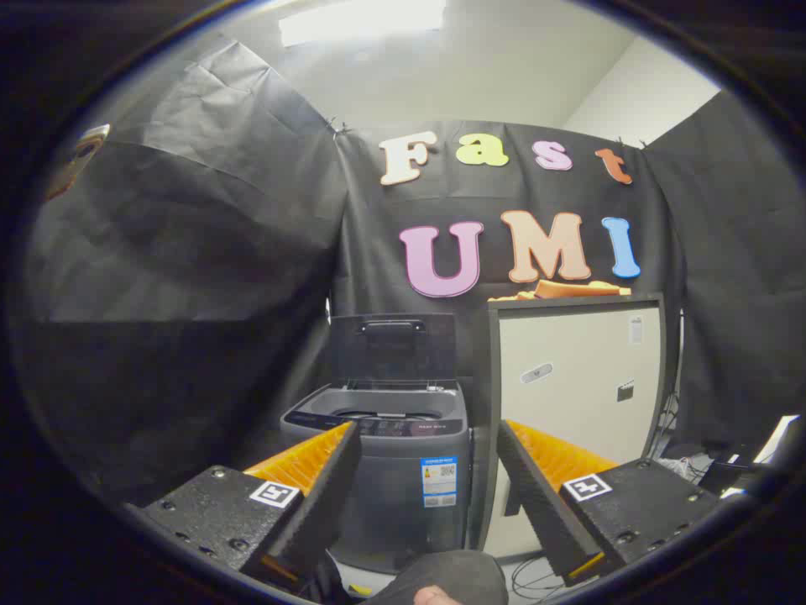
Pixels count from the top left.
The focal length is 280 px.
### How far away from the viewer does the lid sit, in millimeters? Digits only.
722

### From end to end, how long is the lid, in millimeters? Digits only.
337

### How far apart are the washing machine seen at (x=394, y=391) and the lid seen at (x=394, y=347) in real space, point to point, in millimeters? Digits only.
136

